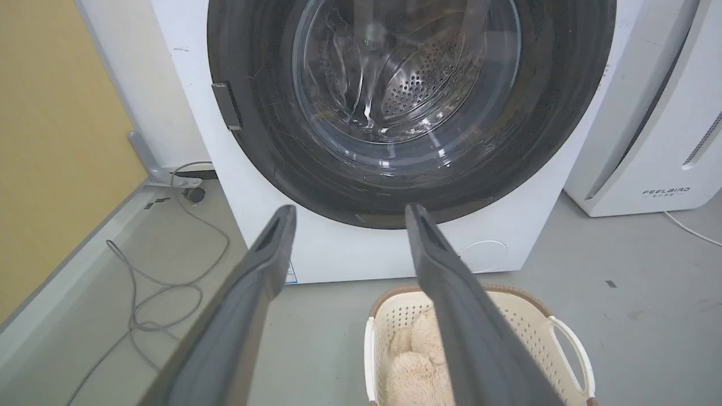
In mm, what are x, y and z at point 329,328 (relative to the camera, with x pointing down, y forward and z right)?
(268, 603, -68)

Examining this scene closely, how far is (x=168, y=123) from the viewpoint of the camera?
0.937 m

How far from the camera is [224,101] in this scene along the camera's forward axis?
34.8 centimetres

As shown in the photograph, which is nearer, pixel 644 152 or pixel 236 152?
pixel 236 152

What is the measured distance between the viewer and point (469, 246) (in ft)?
1.956

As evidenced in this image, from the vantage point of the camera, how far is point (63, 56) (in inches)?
26.28

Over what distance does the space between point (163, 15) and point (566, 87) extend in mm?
512

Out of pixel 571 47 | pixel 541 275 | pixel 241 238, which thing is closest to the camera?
pixel 571 47

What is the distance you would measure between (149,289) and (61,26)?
73.3 centimetres

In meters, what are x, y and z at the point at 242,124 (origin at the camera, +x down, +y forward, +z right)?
(-0.107, 0.372, -0.162)

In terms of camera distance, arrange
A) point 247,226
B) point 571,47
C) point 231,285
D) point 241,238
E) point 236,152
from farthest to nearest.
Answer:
point 241,238, point 247,226, point 236,152, point 571,47, point 231,285

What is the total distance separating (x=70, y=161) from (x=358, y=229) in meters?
0.819

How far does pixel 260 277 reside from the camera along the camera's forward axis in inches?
2.98

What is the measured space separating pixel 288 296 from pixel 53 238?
2.091 ft

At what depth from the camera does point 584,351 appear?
38.4 cm

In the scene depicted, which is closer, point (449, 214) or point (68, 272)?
point (449, 214)

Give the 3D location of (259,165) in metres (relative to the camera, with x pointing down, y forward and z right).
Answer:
(-0.057, 0.417, -0.155)

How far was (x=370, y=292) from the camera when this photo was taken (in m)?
0.661

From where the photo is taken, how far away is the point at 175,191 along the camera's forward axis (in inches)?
41.16

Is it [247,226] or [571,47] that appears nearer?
[571,47]

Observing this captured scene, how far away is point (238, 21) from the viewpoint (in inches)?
12.02

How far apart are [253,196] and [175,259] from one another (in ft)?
1.592

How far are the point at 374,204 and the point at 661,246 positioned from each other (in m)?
0.827
